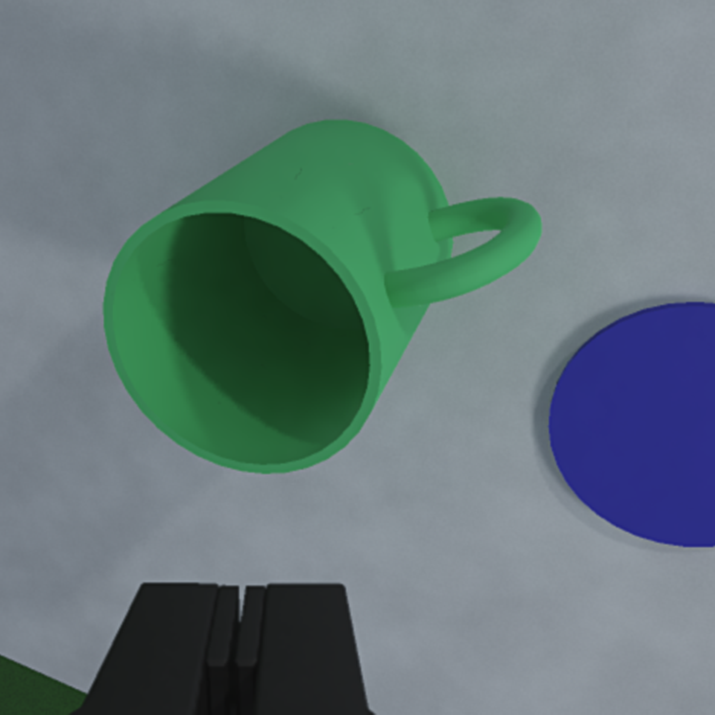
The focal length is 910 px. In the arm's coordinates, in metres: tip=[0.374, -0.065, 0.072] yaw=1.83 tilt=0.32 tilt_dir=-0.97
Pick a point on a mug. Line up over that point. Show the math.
Mug: pixel (275, 311)
Going straight down, the gripper lands at: (445, 278)
Offset right in the image: about -0.074 m
Offset up in the image: about -0.050 m
Image right, in the arm's axes = (cos(yaw), sin(yaw)) = (cos(1.83), sin(1.83)) = (-0.256, 0.967)
Image up, in the arm's axes = (-sin(yaw), cos(yaw)) = (-0.967, -0.256)
Move = offset right * image right + offset up * image up = -0.074 * (-0.256, 0.967) + (-0.050) * (-0.967, -0.256) = (0.067, -0.059) m
New position = tip + move = (0.374, -0.065) + (0.067, -0.059) = (0.441, -0.124) m
Distance to move = sqrt(0.067^2 + (-0.059)^2) = 0.089 m
Lined up to begin with (within 0.02 m)? 0.089 >= 0.02, so no
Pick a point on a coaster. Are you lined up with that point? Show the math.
Coaster: pixel (689, 424)
Going straight down, the gripper lands at: (445, 278)
Offset right in the image: about 0.073 m
Offset up in the image: about -0.075 m
Image right, in the arm's axes = (cos(yaw), sin(yaw)) = (cos(1.83), sin(1.83)) = (-0.256, 0.967)
Image up, in the arm's axes = (-sin(yaw), cos(yaw)) = (-0.967, -0.256)
Move = offset right * image right + offset up * image up = 0.073 * (-0.256, 0.967) + (-0.075) * (-0.967, -0.256) = (0.054, 0.090) m
New position = tip + move = (0.374, -0.065) + (0.054, 0.090) = (0.428, 0.025) m
Distance to move = sqrt(0.054^2 + 0.090^2) = 0.105 m
Lined up (within 0.02 m)? 0.105 >= 0.02, so no
